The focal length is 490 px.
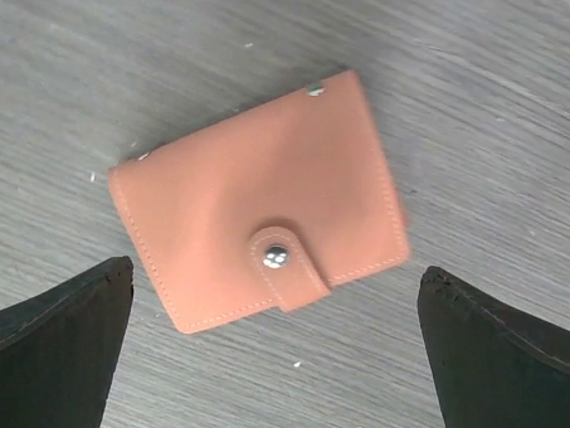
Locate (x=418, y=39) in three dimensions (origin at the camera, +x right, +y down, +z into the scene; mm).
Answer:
(52, -68, 192)

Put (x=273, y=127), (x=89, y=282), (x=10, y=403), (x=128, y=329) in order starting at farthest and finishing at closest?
(x=128, y=329)
(x=273, y=127)
(x=89, y=282)
(x=10, y=403)

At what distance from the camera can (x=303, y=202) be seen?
0.192 meters

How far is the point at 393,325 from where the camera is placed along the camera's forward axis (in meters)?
0.230

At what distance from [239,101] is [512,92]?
11.0cm

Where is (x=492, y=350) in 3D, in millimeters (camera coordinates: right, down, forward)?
(41, 27, 98)

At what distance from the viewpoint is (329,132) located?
18.7cm

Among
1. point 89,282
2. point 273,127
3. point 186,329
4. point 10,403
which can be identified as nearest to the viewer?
point 10,403

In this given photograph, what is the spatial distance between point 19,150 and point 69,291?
0.377 ft

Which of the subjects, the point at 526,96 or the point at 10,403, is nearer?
the point at 10,403

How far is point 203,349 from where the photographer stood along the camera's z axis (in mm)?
233

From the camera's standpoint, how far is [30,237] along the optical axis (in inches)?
8.47

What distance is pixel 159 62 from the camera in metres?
0.194

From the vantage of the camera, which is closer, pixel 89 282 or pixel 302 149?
pixel 89 282

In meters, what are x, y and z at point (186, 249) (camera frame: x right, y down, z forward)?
(-0.039, 0.014, 0.197)

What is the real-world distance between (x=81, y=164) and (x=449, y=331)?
0.523 feet

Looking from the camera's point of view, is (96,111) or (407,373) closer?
(96,111)

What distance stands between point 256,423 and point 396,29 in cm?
19.4

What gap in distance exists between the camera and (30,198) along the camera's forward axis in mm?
210

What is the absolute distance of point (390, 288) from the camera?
22.4cm

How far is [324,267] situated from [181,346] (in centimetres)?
8.3

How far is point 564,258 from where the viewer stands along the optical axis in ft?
0.721

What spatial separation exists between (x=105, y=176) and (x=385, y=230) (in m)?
0.119
